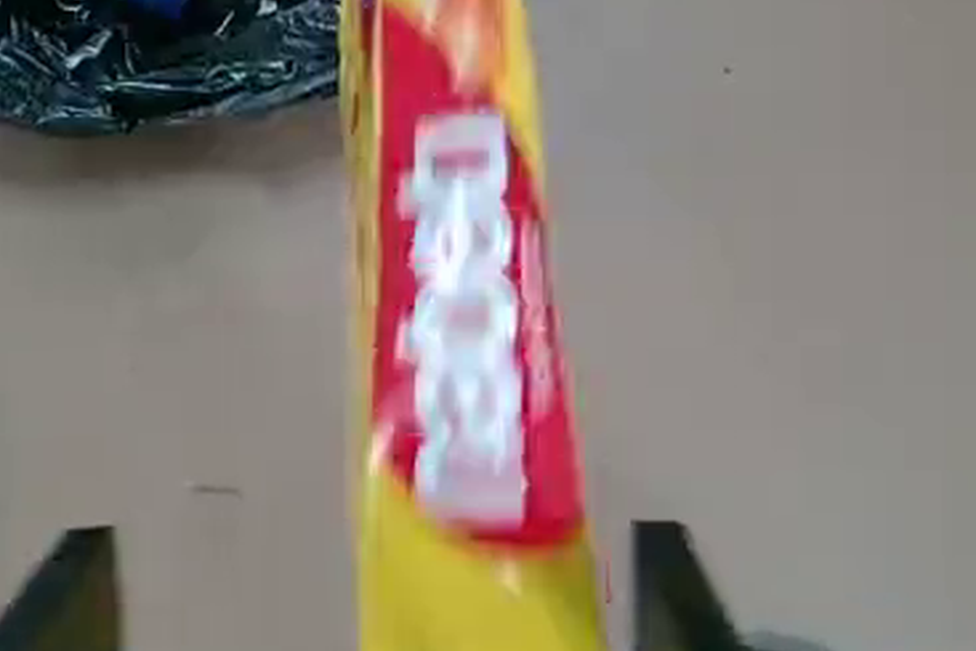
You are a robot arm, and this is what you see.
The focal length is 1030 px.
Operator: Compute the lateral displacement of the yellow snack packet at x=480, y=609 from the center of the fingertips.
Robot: Right 1.4 centimetres.
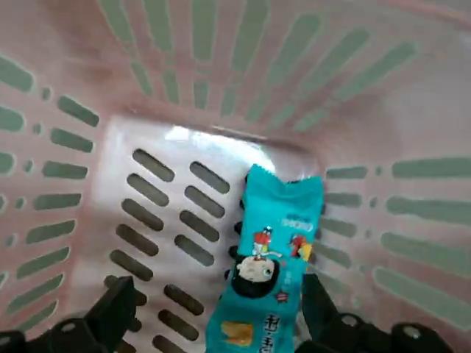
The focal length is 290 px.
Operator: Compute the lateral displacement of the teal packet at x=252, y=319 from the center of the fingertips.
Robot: Right 1.8 centimetres.
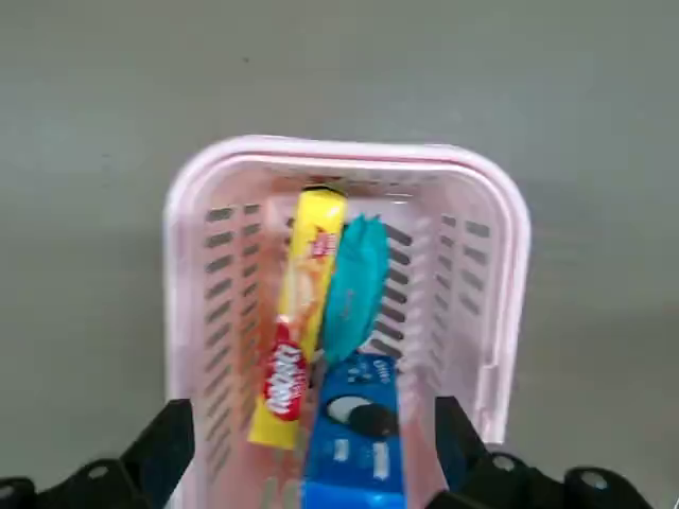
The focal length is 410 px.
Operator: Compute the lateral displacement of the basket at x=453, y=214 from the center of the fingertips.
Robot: Right 9.3 centimetres.
